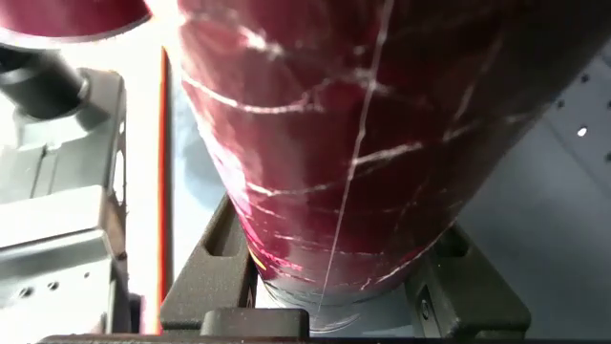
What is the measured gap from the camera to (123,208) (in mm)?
368

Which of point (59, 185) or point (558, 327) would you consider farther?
point (59, 185)

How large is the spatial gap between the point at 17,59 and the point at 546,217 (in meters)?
0.496

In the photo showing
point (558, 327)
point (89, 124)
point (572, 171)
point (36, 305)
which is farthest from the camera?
point (89, 124)

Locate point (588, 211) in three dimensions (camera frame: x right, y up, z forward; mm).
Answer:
(199, -28, 215)

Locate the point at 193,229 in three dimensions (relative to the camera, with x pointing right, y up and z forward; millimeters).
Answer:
(-75, -40, 211)

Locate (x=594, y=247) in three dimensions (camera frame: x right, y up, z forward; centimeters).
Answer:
(19.3, -5.1, 20.5)

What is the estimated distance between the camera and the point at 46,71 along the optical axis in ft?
1.106

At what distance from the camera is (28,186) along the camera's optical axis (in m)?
0.336

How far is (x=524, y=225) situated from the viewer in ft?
0.700

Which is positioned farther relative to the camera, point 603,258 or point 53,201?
point 53,201

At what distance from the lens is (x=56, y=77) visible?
349mm

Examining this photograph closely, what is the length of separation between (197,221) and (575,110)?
28.3 cm

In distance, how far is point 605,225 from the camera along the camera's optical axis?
20.9cm

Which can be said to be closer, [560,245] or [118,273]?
[560,245]

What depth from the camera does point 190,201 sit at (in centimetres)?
22.3

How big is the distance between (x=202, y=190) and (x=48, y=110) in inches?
10.75

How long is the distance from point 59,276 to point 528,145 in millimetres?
451

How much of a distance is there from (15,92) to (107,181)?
0.131 m

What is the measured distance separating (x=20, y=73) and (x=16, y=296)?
22.6 centimetres

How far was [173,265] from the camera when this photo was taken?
7.72 inches

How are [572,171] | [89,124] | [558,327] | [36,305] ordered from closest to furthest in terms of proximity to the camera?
[558,327], [572,171], [36,305], [89,124]

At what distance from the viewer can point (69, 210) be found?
32.4 cm
